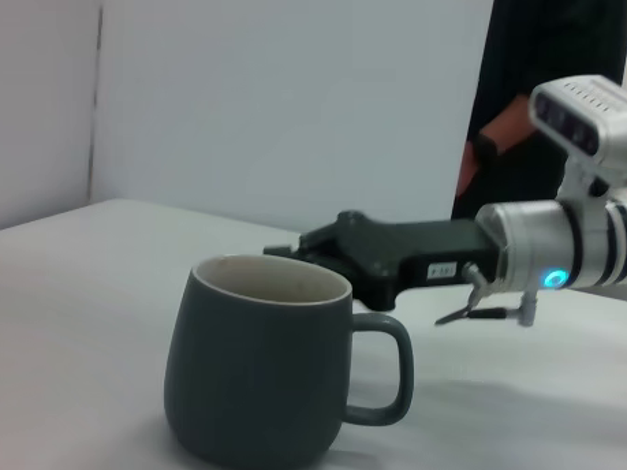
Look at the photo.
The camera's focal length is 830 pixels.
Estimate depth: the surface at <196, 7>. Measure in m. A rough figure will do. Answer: 0.85
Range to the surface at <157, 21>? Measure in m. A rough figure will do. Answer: 0.86
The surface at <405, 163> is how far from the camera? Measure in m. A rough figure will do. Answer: 0.85
